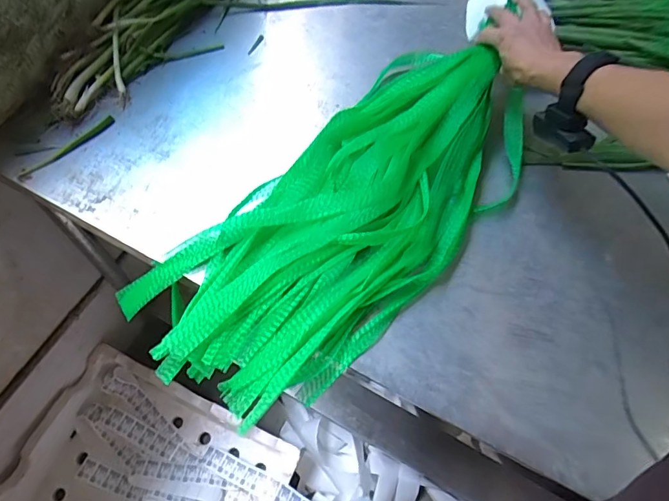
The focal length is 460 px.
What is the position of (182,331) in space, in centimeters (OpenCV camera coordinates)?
(-17.0, 9.1, 50.3)

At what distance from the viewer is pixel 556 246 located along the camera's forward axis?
0.593 meters

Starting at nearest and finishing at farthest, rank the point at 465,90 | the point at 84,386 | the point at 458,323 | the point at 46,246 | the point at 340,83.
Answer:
the point at 458,323 < the point at 465,90 < the point at 340,83 < the point at 46,246 < the point at 84,386

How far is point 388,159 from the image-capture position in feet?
1.834

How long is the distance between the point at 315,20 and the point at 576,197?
0.509 metres

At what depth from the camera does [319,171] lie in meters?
0.560

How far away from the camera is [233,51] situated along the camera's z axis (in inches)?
28.87

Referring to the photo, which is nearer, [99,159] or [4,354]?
[99,159]

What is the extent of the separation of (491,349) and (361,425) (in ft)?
2.080

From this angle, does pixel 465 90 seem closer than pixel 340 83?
Yes

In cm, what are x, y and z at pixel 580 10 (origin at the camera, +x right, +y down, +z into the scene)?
(40.1, -39.4, 77.0)

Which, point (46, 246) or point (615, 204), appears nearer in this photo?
point (615, 204)

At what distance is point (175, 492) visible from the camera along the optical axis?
3.608 ft

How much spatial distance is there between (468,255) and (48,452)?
1.153 meters

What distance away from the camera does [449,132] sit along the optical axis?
595mm

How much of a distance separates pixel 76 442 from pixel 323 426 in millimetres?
648

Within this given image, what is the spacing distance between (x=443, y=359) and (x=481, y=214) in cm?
20.3

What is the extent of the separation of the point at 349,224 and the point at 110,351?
90.2 cm

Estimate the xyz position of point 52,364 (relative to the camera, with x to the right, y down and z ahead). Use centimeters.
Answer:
(-69.8, 28.2, 109.3)

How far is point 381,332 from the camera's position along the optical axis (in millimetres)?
525

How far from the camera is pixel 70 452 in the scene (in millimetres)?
1147

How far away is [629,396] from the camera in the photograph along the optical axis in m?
0.517

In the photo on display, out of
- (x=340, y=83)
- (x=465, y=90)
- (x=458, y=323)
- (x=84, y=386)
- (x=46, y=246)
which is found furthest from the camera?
(x=84, y=386)
